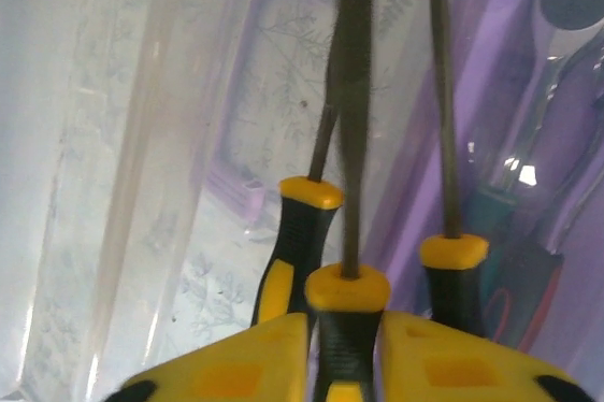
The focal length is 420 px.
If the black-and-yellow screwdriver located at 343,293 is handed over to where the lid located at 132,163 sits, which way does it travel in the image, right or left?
Left

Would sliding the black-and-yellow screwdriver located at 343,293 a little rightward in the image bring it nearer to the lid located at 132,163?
No

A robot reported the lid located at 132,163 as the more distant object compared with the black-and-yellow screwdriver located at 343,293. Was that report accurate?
Yes

